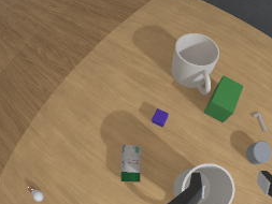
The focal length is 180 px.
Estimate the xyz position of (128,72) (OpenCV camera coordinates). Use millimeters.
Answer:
(-18, -64, 397)

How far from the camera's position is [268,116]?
32.4 cm

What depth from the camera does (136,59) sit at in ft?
1.345

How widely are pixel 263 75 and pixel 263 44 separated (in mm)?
121

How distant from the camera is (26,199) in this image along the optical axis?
30.2 centimetres

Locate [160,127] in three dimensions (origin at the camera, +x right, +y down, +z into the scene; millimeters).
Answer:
(46, 48, 339)

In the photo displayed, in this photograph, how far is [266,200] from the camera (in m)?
0.252

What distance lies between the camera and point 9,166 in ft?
1.090

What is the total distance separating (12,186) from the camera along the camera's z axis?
0.314 m

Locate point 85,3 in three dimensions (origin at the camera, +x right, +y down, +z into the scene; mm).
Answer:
(-628, -1076, 1822)

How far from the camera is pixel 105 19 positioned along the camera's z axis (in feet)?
5.449

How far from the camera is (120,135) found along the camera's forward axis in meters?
0.340

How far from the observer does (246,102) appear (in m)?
0.343
